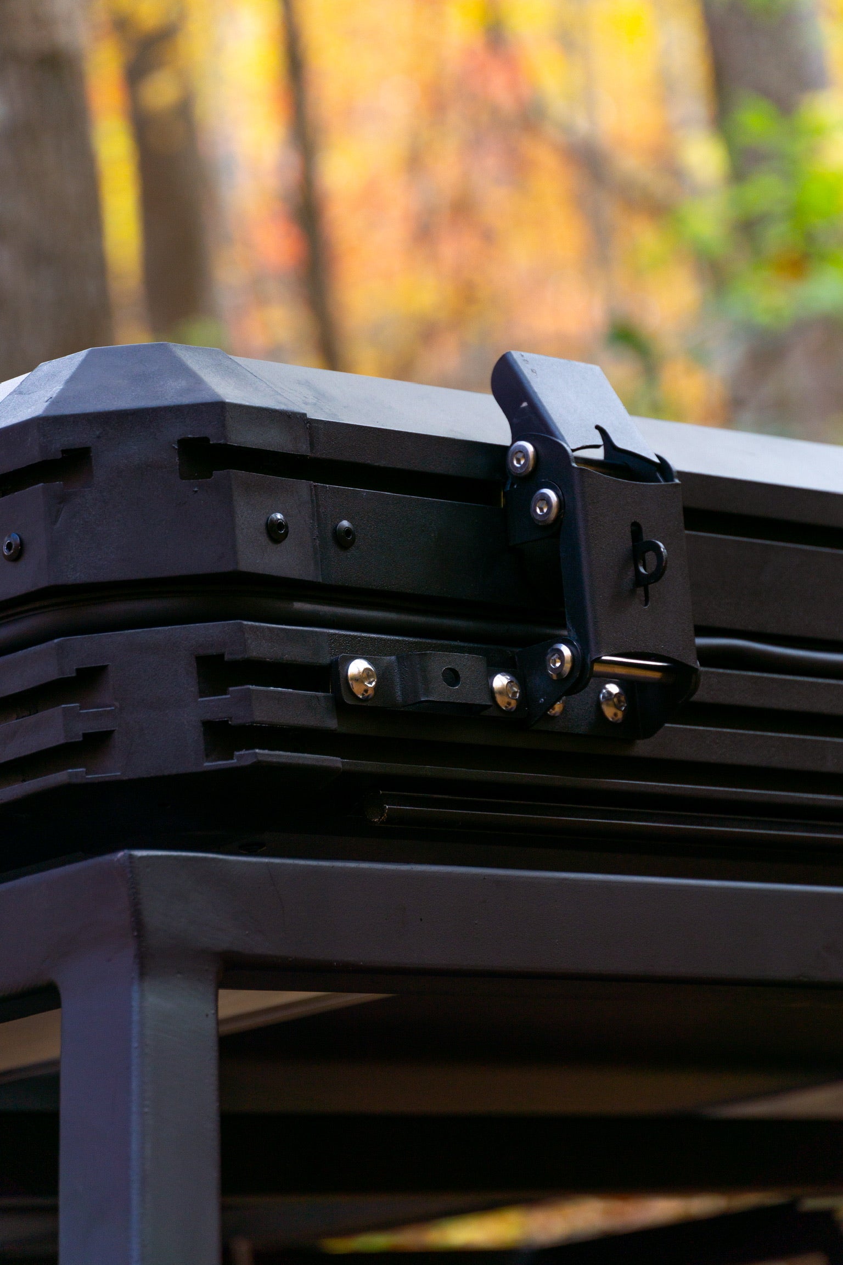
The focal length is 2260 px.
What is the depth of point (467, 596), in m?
0.79
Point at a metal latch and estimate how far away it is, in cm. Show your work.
Position in the image: (598, 542)
Endpoints: (545, 356), (647, 735)
Size in pixels = √((647 - 545)² + (735 - 356)²) = 392 px
Actual size ≈ 13.5 cm
Depth = focal length × actual size / size in pixels = 2260 × 13.5 / 392 = 77.8 cm
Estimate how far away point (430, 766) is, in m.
0.77
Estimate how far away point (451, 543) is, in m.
0.79
